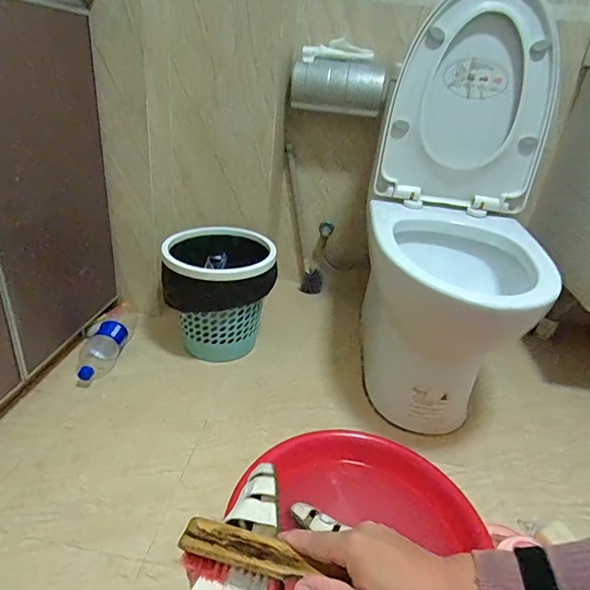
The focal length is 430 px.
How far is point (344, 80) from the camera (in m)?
1.039
